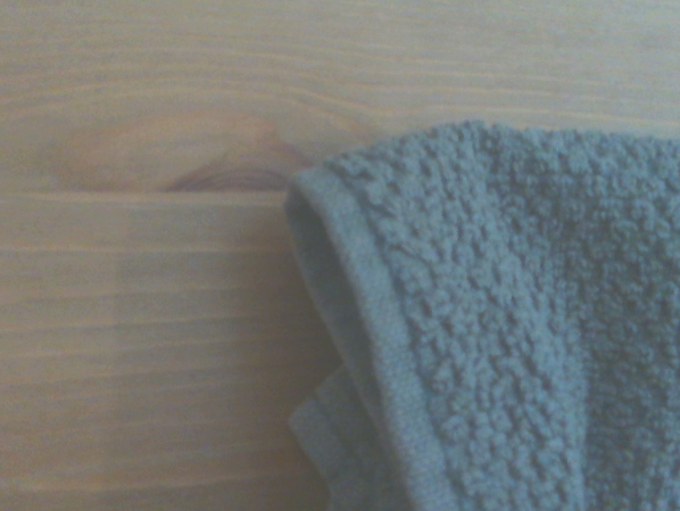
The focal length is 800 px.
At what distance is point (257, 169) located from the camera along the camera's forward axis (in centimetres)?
15.4

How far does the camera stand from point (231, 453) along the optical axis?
141 mm

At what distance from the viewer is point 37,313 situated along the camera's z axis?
135 millimetres

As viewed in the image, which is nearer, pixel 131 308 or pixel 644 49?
pixel 131 308

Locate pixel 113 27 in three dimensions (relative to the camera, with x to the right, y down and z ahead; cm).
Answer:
(-4.2, -4.2, 14.9)

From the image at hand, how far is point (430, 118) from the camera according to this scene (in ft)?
0.555

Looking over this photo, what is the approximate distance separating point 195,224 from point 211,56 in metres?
0.034

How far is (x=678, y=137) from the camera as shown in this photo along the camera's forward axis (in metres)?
0.191

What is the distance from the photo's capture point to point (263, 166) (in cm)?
15.4

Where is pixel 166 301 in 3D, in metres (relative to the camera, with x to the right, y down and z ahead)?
(-0.031, 0.008, 0.143)

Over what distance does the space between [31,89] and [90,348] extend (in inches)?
1.84

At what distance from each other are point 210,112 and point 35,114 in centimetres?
3.1

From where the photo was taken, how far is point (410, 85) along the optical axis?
0.555 feet

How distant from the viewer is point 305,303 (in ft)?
0.497

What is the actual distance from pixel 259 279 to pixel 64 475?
47mm

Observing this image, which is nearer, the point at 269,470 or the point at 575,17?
the point at 269,470

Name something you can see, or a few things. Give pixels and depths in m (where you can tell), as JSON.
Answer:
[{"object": "towel", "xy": [540, 337]}, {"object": "bare worktop", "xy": [100, 274], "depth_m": 0.140}]
